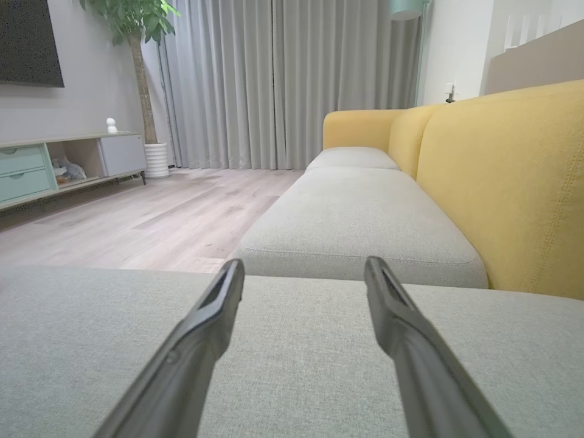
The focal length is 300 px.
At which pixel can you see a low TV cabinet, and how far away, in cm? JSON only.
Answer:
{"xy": [1, 177], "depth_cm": 175.5}

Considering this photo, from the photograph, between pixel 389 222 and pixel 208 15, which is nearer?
pixel 389 222

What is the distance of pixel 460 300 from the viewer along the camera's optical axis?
0.39 metres

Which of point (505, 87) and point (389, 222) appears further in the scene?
point (505, 87)

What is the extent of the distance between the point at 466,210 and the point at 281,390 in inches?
29.10

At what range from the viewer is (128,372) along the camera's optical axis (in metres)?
0.27

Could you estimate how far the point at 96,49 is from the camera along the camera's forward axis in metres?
2.79

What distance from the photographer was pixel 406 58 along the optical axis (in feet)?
10.50

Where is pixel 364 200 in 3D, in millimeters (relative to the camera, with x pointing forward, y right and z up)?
(896, 215, 54)

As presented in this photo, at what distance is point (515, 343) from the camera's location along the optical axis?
0.981ft

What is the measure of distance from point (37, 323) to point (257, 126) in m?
3.55

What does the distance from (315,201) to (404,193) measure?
34.4 cm

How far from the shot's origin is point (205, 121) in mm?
3764

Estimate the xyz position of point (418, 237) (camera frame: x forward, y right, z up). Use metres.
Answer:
(0.652, 0.278, -0.041)

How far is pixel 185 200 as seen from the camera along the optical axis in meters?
2.38

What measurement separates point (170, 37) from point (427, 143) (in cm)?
342.6

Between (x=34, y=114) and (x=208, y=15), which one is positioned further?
(x=208, y=15)

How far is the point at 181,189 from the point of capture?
277.0cm
